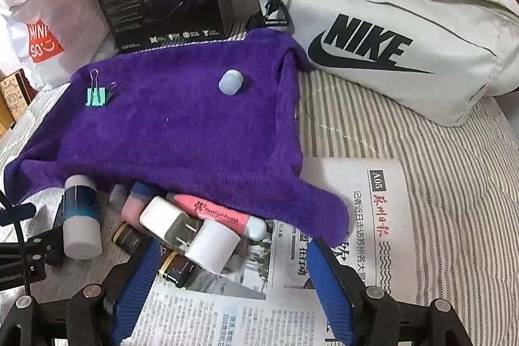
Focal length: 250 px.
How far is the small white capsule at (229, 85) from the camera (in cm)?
27.7
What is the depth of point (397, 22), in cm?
17.5
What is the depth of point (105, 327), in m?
0.06
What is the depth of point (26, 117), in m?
0.38
